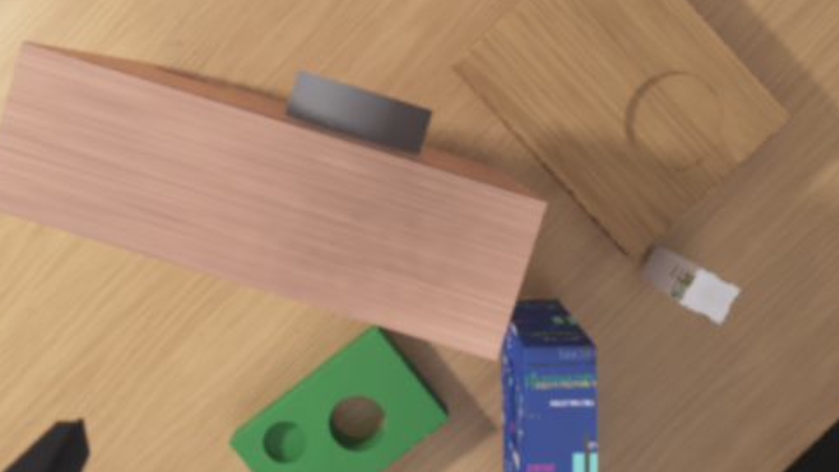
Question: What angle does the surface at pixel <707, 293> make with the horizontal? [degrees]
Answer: 0 degrees

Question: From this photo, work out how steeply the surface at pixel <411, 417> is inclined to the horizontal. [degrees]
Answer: 0 degrees

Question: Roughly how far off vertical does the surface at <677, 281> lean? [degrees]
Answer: 0 degrees

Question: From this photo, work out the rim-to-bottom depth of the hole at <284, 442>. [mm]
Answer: 7 mm

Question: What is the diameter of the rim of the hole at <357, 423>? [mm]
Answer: 28 mm

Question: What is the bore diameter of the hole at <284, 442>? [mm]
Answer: 21 mm

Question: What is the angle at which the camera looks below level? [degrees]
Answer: 82 degrees

